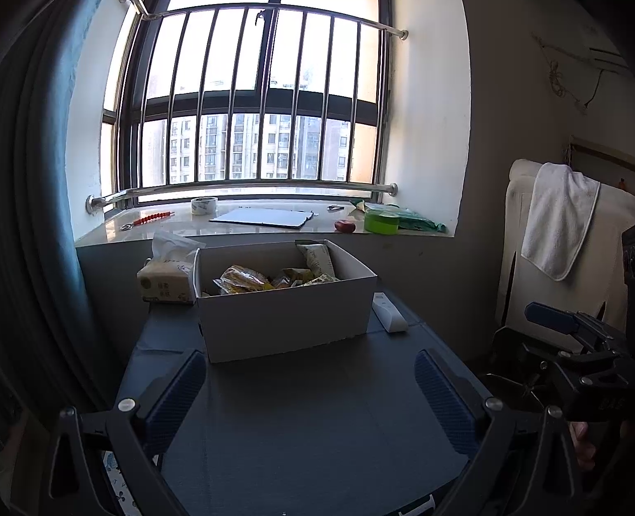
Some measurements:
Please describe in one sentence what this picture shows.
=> The picture shows an open white box of wrapped items on a dark table beneath a barred window, with gripper jaws visible in the foreground.
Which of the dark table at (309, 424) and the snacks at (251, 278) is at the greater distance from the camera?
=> snacks
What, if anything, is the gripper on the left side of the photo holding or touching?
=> It is not holding anything.
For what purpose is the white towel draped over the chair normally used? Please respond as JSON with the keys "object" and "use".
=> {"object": "towel", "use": "drying or wiping"}
